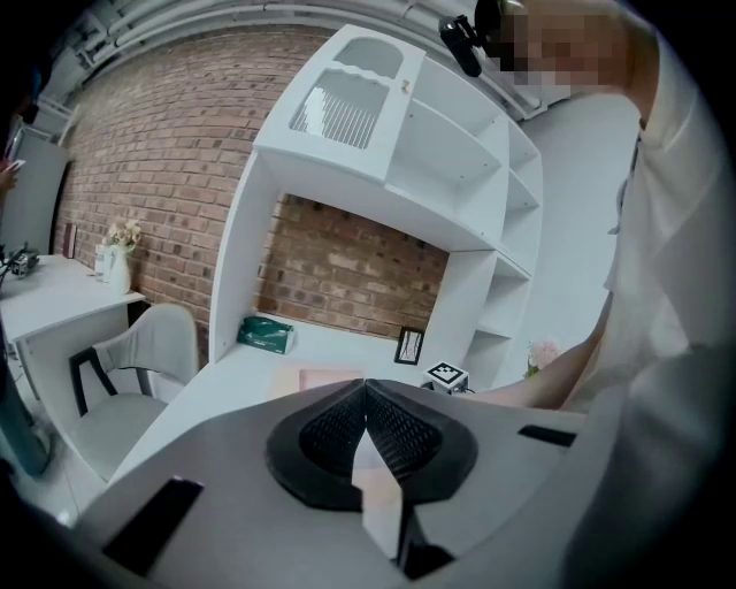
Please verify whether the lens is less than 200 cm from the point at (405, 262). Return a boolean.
true
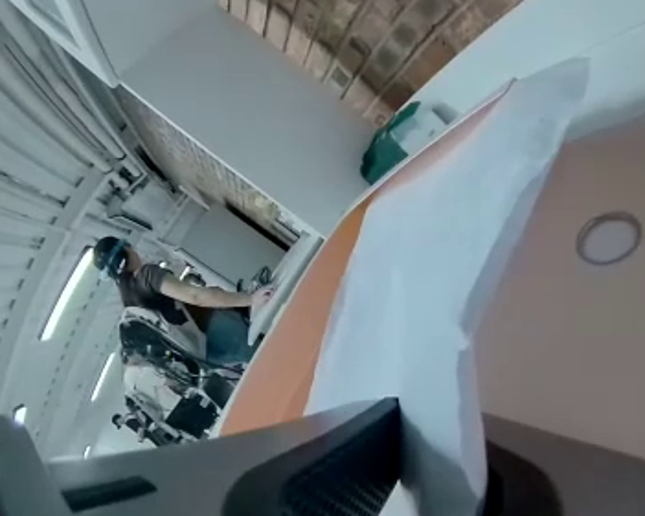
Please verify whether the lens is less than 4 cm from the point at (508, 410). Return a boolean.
false
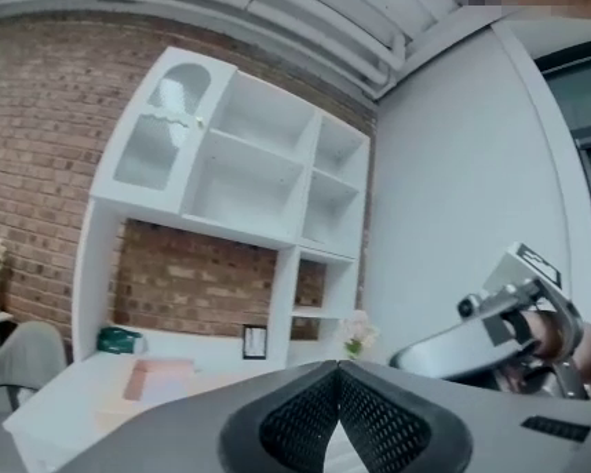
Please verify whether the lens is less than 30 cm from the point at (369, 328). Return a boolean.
false
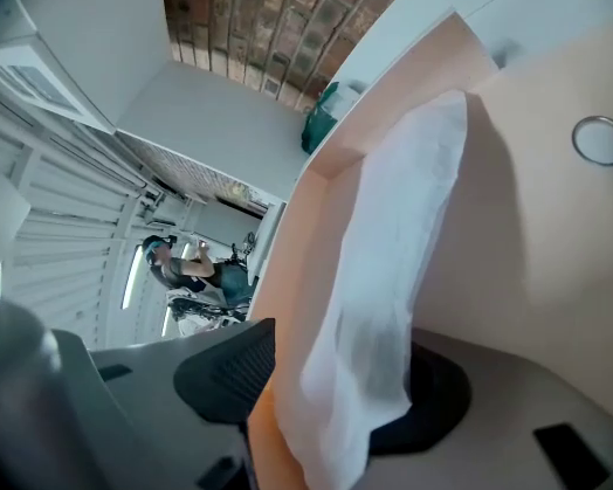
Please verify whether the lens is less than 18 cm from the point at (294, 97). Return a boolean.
false
